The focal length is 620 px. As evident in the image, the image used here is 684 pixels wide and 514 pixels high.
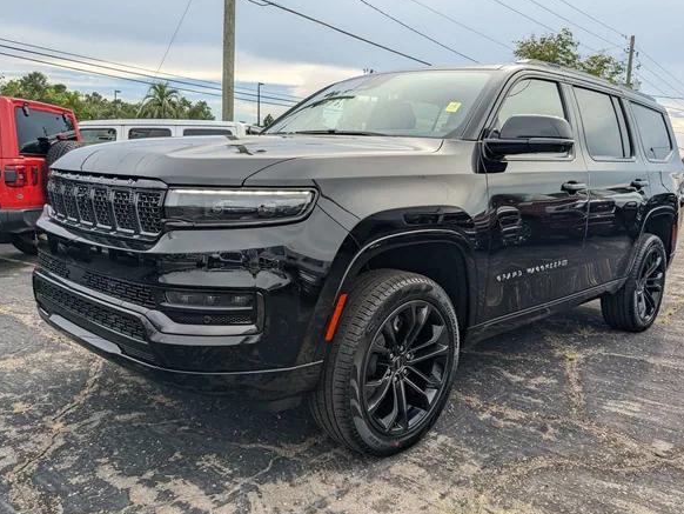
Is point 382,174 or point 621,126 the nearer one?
point 382,174

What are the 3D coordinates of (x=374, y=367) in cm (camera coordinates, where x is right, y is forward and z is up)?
(14, 269, -48)

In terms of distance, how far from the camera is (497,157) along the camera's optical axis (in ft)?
10.3

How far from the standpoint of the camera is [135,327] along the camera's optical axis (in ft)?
7.82

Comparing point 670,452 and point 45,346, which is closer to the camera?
point 670,452

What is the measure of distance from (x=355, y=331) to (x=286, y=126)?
1989 mm

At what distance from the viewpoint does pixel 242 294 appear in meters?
2.23

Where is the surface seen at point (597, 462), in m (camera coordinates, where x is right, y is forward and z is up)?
(1.18, 2.81, -0.95)

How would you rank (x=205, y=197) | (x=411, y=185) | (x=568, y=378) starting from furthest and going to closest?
1. (x=568, y=378)
2. (x=411, y=185)
3. (x=205, y=197)

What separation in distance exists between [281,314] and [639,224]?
11.4 feet

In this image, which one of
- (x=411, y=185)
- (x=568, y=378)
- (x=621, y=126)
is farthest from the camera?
(x=621, y=126)

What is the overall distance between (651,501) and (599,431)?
0.66 meters

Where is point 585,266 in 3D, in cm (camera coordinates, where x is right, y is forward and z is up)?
(160, 401, -6)

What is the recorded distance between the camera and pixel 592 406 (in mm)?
3458

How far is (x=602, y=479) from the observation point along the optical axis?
105 inches

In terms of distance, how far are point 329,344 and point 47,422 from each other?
1.59m

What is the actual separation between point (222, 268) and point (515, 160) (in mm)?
1848

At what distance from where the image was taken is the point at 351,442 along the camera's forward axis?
262 centimetres

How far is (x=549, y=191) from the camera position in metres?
3.52

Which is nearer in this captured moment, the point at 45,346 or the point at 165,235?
the point at 165,235

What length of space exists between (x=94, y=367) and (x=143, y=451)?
1.21 meters

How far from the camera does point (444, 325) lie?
2915 millimetres

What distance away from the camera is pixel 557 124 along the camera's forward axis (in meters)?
3.17
